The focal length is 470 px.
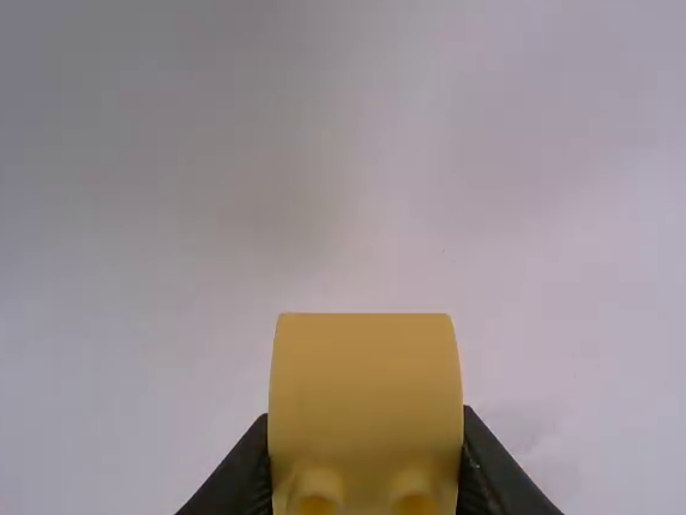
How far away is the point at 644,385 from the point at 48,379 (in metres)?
0.25

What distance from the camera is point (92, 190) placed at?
134mm

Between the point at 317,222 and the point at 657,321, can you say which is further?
the point at 657,321

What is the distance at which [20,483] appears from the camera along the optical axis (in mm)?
173

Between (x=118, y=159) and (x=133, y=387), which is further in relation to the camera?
(x=133, y=387)

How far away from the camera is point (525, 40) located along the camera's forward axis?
0.448 ft

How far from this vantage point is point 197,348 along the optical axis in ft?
0.53

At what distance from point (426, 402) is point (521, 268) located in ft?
0.35

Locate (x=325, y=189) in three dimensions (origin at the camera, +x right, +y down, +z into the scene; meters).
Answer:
(-0.005, -0.021, 0.146)

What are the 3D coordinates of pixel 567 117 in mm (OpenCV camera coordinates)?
(73, -45, 149)

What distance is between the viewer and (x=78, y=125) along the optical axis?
0.416 ft

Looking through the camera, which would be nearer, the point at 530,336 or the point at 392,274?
the point at 392,274

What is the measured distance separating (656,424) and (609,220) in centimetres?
12.9

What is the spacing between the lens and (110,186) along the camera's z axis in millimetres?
135

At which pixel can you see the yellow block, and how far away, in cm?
(365, 384), 7.9 cm

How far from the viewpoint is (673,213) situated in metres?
0.17

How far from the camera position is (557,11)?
0.14m

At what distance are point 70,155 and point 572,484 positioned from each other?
265 mm
